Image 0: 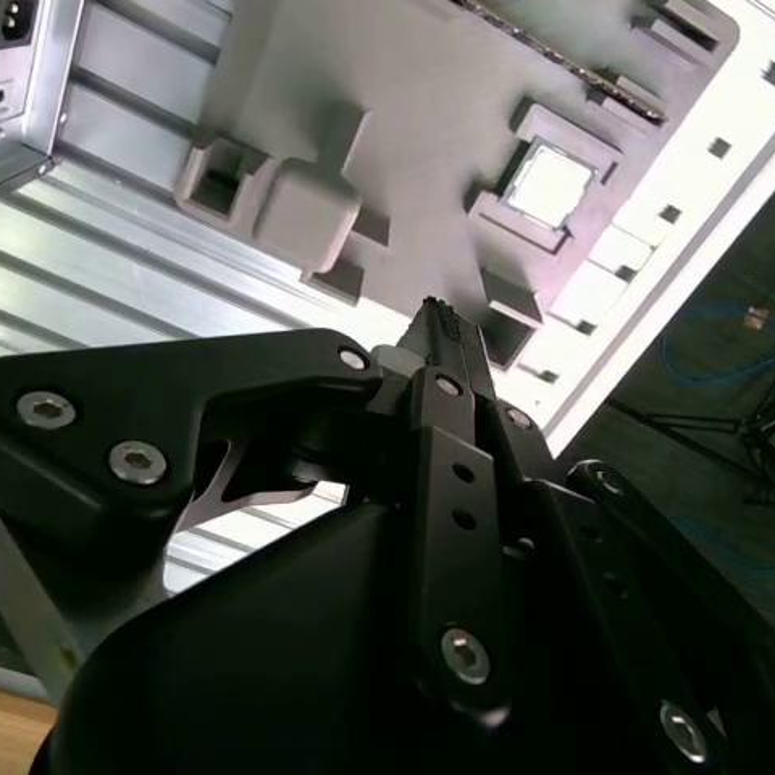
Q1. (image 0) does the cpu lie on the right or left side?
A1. Right

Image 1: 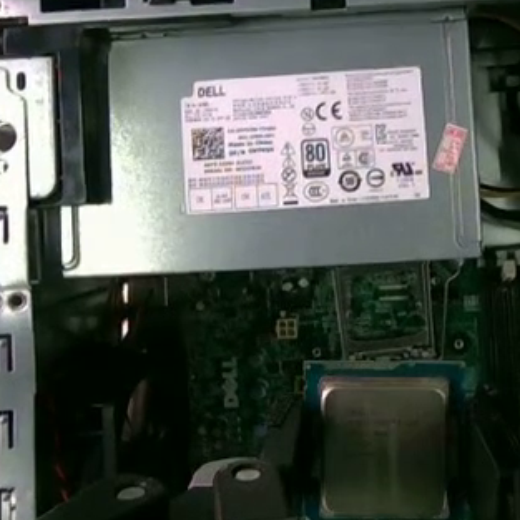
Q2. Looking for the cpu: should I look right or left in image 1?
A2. Right

